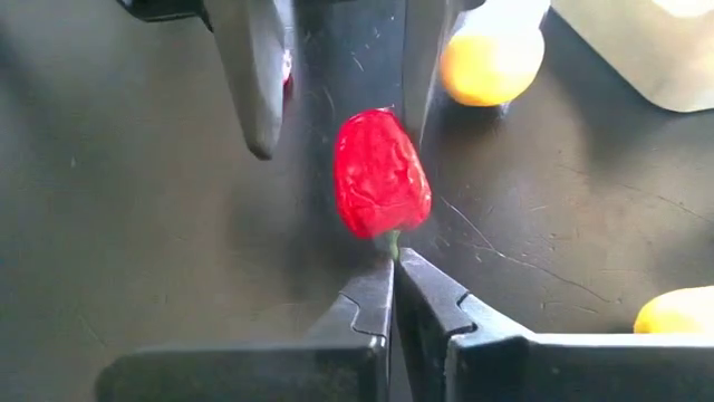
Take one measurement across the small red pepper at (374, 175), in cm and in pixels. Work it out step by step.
True size ≈ 3.9 cm
Edges: (352, 116), (397, 235)
Size in pixels = √((397 − 352)² + (235 − 116)²) = 127 px
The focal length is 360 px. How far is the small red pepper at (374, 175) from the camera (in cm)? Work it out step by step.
Depth = focal length × true size / size in pixels = 360 × 3.9 / 127 = 11.1 cm
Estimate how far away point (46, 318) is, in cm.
16.1
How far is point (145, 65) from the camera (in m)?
0.264
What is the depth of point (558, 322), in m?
0.177
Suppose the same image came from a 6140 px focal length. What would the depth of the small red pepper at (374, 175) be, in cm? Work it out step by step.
Depth = focal length × true size / size in pixels = 6140 × 3.9 / 127 = 188.6 cm
